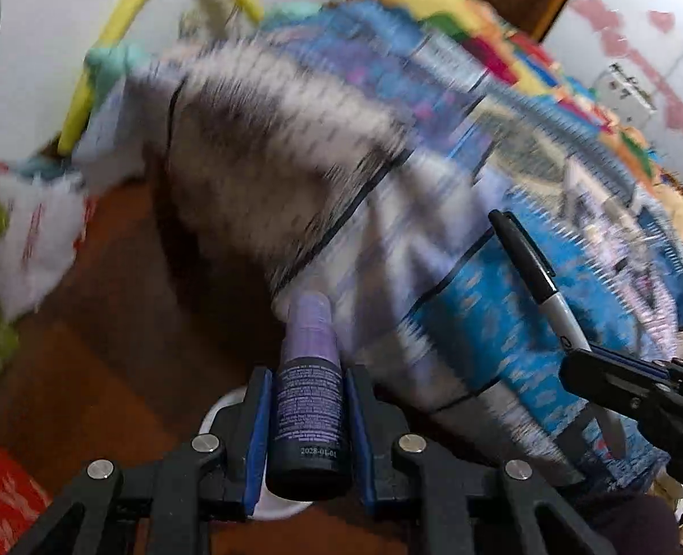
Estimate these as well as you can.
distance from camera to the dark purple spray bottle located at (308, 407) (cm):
9.9
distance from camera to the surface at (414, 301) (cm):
32.8
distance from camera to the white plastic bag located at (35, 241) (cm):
48.9
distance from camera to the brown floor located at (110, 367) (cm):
55.4
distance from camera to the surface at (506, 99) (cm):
60.1
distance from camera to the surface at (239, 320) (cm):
68.8
